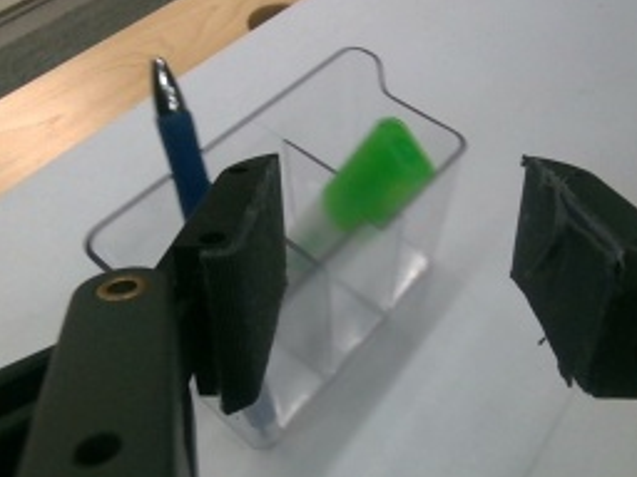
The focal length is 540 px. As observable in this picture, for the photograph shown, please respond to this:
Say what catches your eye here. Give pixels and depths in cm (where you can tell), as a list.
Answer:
- clear divided holder (337, 262)
- blue pen (180, 145): 16.7 cm
- bright green cap (374, 177): 16.9 cm

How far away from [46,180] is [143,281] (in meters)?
0.271

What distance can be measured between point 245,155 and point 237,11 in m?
0.286

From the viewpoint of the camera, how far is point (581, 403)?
22.8cm

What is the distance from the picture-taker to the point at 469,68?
36.2 cm

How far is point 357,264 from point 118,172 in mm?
194

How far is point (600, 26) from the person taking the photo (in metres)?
0.386

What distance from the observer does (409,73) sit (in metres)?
0.361

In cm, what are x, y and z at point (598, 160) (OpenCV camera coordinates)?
(16.8, -4.7, 31.1)

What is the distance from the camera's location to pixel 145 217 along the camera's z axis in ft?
0.580

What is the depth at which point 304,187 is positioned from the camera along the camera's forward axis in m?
0.223

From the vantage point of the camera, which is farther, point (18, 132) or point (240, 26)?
point (240, 26)

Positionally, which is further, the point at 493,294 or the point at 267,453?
the point at 493,294

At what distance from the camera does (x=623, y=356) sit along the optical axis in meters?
0.084

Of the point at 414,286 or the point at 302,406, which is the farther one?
the point at 414,286

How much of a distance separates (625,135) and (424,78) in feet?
0.435

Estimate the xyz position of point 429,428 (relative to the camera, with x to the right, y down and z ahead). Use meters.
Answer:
(0.048, 0.082, 0.226)

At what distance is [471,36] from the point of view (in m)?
0.383
